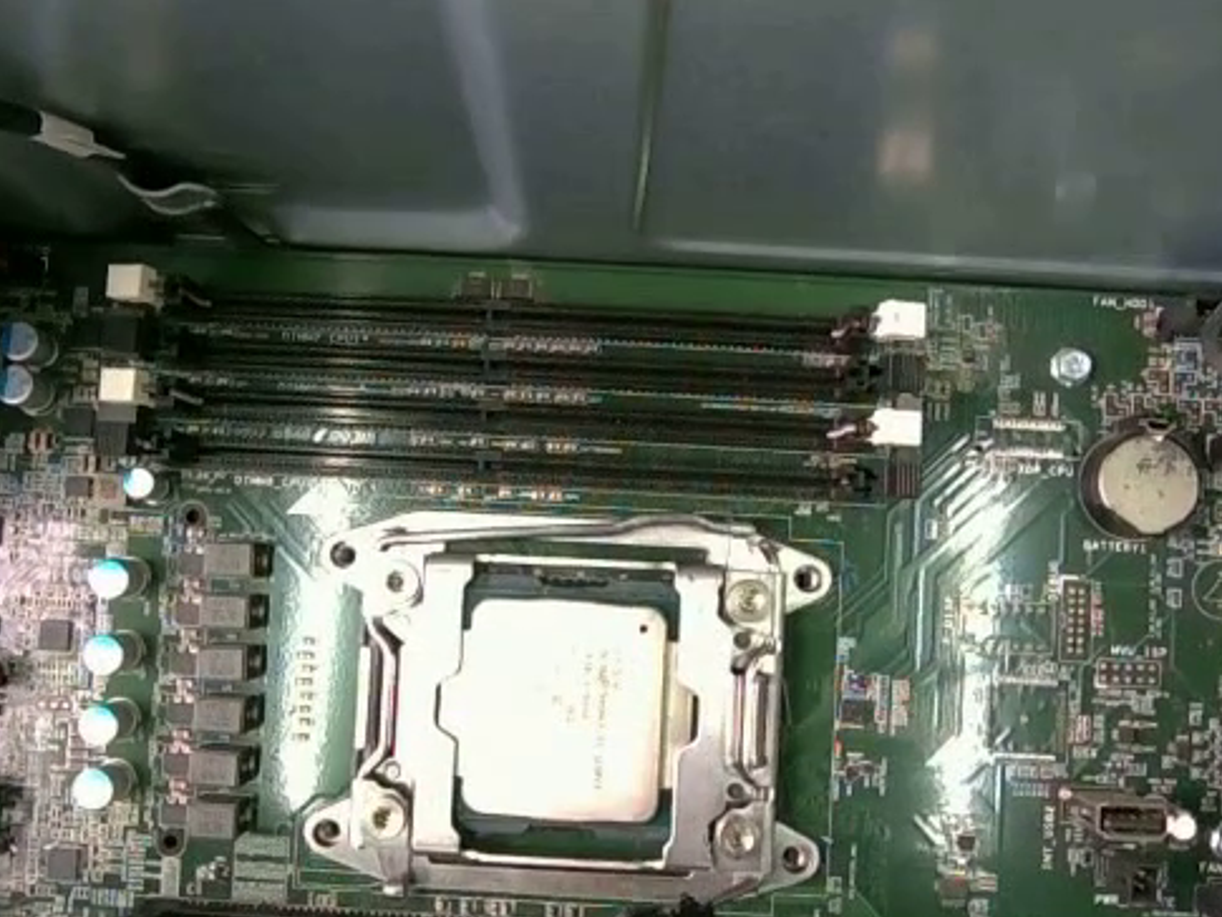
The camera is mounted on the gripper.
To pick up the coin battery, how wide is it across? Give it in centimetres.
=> 2.3 centimeters
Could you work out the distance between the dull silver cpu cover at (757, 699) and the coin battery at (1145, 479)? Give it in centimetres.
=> 8.9 centimeters
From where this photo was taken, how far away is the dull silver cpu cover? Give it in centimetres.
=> 19.4 centimeters
